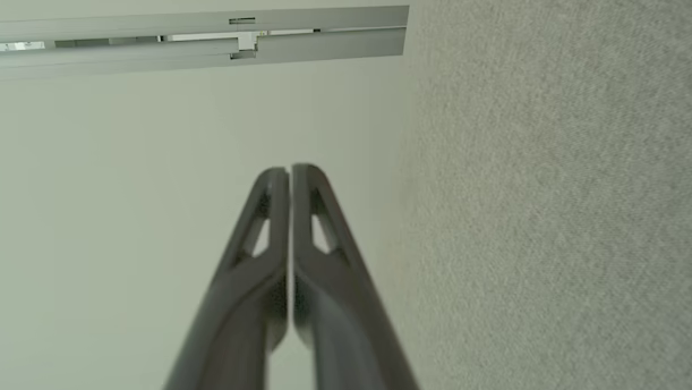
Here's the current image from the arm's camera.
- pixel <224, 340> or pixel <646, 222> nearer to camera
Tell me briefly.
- Of the two, pixel <224, 340> and pixel <646, 222>, the one nearest the camera is pixel <224, 340>.
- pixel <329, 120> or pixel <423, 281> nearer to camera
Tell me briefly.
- Of the two, pixel <329, 120> and pixel <423, 281>, the one nearest the camera is pixel <423, 281>.
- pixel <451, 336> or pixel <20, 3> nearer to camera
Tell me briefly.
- Of the two, pixel <451, 336> and pixel <20, 3>, the one nearest the camera is pixel <451, 336>.
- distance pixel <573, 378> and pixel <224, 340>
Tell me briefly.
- A straight line from pixel <573, 378> to pixel <224, 340> would be 19.8cm long.
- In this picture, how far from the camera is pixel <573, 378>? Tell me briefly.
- The camera sees pixel <573, 378> at a depth of 23.2cm.
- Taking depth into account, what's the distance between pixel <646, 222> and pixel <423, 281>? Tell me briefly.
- Pixel <646, 222> and pixel <423, 281> are 22.5cm apart.
